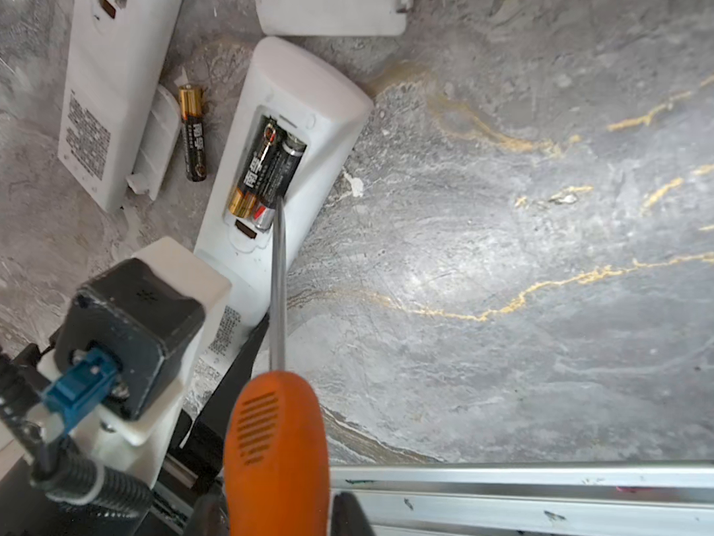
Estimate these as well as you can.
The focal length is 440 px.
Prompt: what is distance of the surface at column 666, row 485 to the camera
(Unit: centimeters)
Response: Depth: 20.1 centimeters.

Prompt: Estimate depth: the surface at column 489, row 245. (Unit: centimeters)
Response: It's 18.1 centimeters away.

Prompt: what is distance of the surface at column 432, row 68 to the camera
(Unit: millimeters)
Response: I'd say 159 millimeters.

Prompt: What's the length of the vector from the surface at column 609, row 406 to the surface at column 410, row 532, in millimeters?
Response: I'd say 155 millimeters.

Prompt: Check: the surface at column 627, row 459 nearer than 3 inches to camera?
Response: No.

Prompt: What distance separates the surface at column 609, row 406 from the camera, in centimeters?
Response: About 19.4 centimeters from the camera.

